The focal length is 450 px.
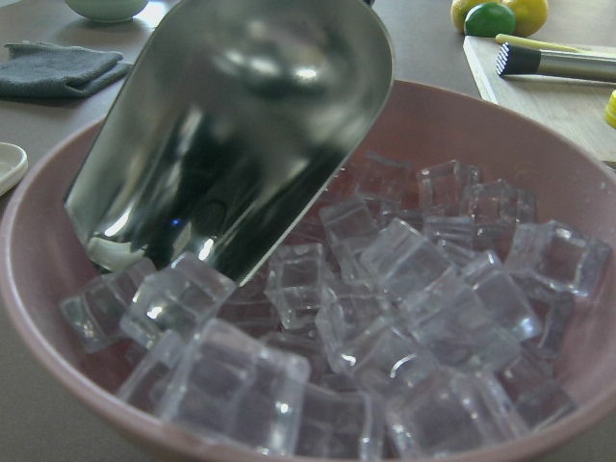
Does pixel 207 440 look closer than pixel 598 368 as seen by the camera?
Yes

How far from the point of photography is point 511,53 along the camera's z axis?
1.473ft

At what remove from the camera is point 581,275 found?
0.454 feet

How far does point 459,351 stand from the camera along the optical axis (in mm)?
118

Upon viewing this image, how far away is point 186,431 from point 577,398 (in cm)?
8.8

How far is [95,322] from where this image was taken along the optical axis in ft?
0.40

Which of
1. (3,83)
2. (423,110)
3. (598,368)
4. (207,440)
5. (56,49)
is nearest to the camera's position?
(207,440)

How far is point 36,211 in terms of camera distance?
0.14 m

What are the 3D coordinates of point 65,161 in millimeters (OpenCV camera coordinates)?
(-86, -26, 158)

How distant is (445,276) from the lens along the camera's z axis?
5.28 inches

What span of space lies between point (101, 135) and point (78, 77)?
321mm

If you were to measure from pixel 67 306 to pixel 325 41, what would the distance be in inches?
5.16

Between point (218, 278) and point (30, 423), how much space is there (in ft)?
0.39

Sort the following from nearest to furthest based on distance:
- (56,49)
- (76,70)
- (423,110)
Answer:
1. (423,110)
2. (76,70)
3. (56,49)

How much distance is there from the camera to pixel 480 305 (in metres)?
0.12

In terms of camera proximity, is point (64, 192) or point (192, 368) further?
point (64, 192)

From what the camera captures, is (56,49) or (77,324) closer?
(77,324)

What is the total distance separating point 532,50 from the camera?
1.475 feet

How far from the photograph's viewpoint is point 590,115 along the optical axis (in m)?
0.40

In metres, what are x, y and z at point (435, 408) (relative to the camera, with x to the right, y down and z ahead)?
(0.027, 0.038, 0.096)

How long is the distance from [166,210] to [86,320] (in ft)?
0.21

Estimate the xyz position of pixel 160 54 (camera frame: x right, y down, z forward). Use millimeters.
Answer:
(-57, -69, 171)

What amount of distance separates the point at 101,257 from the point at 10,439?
8.3 centimetres
